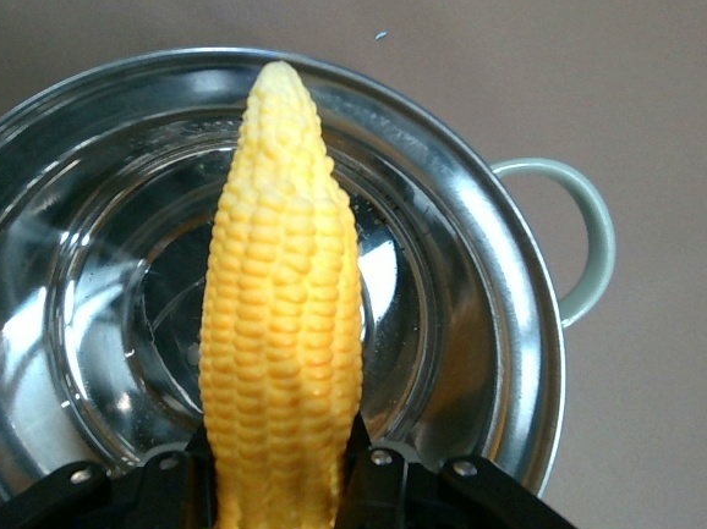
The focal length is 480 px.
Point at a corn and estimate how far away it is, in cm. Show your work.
Location: (281, 321)
Endpoints: (204, 299), (360, 299)
Size in the image = 360 - 204 = 156 px
Physical size ≈ 4.2 cm
Depth = focal length · physical size / size in the image = 480 · 4.2 / 156 = 12.9 cm
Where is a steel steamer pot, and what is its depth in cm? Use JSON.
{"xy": [66, 224], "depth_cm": 19.0}
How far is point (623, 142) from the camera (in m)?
0.305
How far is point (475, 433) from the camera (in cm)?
17.2
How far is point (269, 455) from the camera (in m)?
0.124
